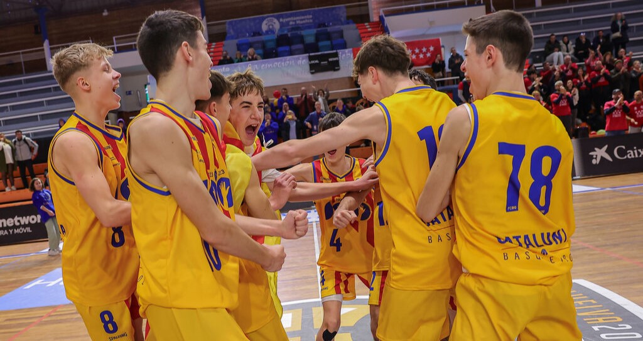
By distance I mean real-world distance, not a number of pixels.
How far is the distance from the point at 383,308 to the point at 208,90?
152cm

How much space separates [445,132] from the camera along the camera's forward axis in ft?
7.85

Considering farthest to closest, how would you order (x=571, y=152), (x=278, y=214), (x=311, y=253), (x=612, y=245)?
(x=311, y=253)
(x=612, y=245)
(x=278, y=214)
(x=571, y=152)

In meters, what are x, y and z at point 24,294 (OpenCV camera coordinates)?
(-4.77, 1.98, 8.37)

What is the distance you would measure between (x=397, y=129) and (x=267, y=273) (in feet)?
3.61

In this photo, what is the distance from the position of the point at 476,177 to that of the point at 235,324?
1232 millimetres

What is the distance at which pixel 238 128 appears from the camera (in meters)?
3.34

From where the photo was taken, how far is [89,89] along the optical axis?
3033mm

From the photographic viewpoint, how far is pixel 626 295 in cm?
525

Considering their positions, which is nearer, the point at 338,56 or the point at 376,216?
the point at 376,216

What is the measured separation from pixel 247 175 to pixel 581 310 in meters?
3.90

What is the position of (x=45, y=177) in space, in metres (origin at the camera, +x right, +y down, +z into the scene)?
(-9.28, 0.24, 17.53)

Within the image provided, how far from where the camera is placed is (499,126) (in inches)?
90.9

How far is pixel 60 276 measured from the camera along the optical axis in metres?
9.43

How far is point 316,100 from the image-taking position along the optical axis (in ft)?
57.1

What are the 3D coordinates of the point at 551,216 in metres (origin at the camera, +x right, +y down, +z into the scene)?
(1.04, 0.21, 2.37)

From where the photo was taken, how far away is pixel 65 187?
286 cm

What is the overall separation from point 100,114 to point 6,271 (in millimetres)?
9016

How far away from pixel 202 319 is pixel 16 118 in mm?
24908

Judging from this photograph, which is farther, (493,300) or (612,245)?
(612,245)

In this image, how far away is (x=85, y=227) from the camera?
2.85 meters

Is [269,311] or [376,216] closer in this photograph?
[269,311]

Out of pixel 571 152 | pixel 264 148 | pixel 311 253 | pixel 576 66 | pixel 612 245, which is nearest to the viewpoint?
pixel 571 152
